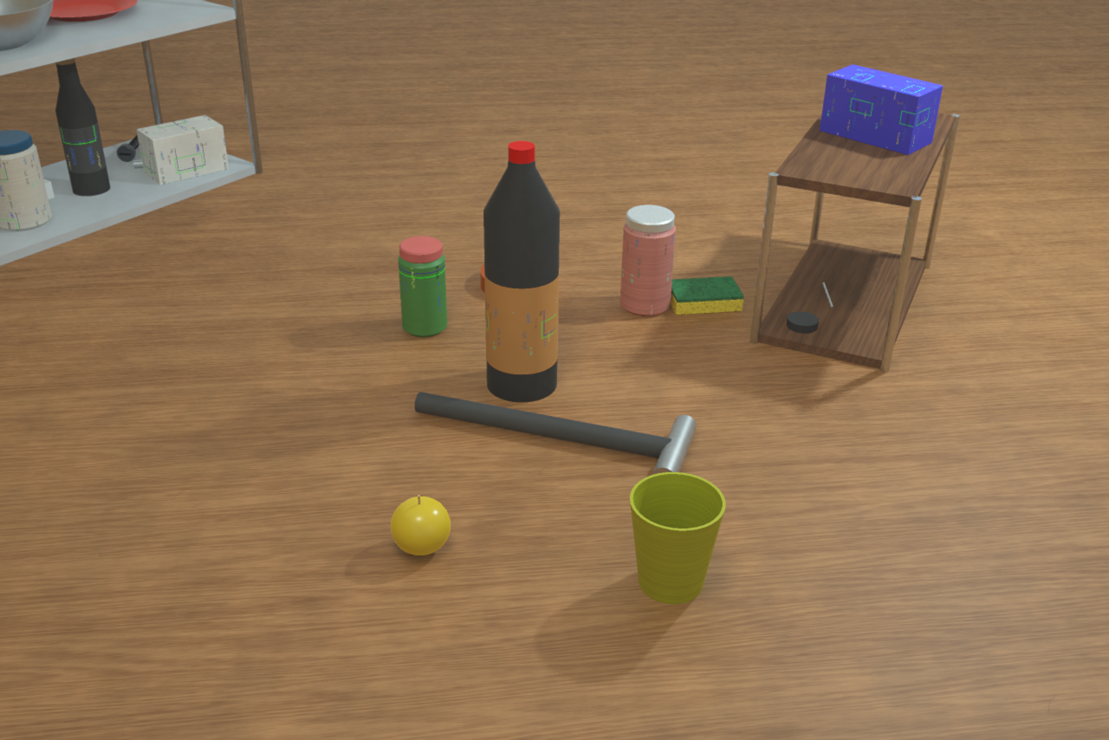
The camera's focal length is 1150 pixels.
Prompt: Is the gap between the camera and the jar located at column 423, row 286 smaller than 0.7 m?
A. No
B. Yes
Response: A

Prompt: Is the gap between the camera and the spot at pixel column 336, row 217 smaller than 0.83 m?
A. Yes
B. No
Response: B

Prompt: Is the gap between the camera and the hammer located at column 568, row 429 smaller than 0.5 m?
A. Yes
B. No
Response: B

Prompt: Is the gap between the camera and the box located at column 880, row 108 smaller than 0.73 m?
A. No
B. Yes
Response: A

